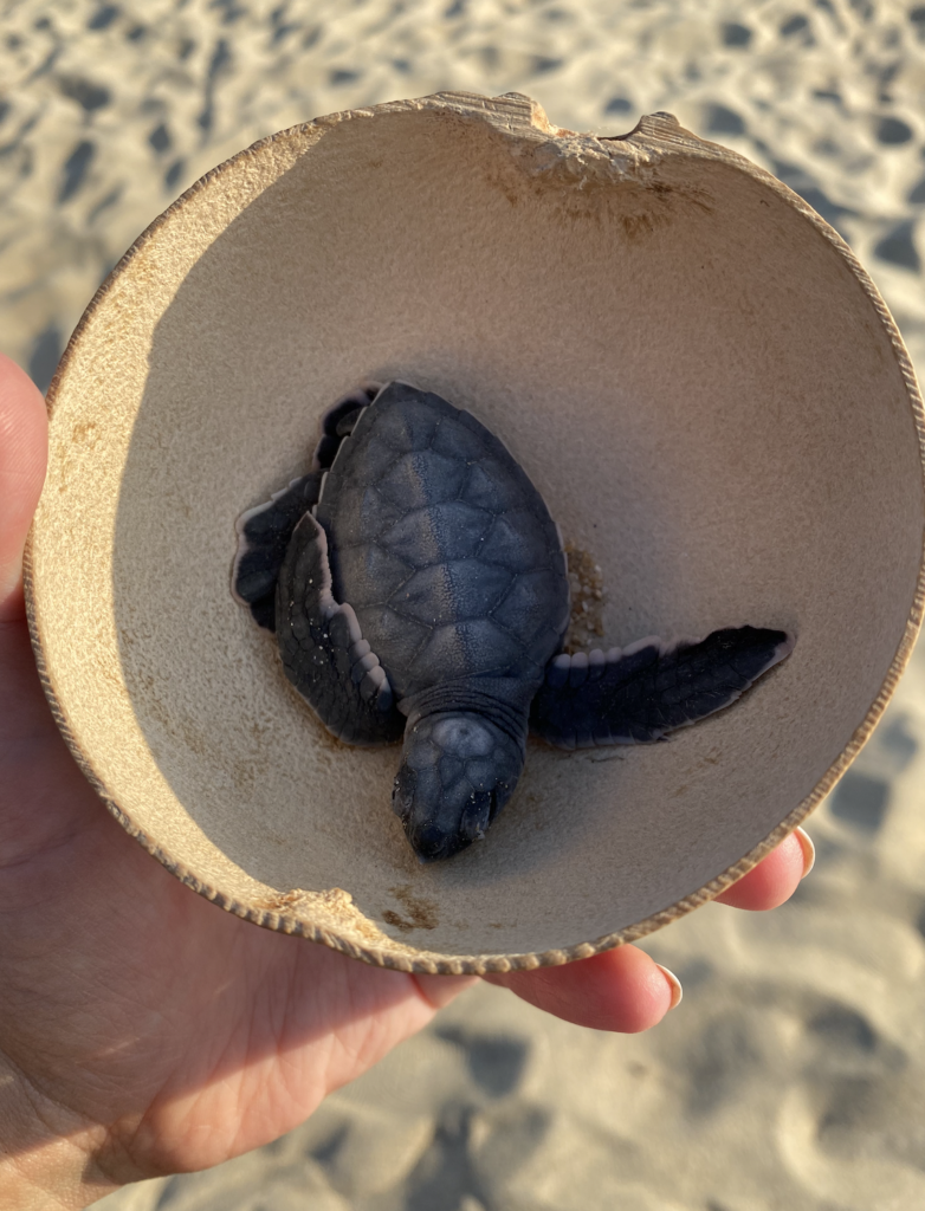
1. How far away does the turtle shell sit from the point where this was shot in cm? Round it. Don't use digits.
eighteen centimetres
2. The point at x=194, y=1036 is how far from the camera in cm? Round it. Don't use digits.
seventeen centimetres
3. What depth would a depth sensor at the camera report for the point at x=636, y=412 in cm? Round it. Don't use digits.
nineteen centimetres
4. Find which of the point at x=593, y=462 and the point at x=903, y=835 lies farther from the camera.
the point at x=903, y=835
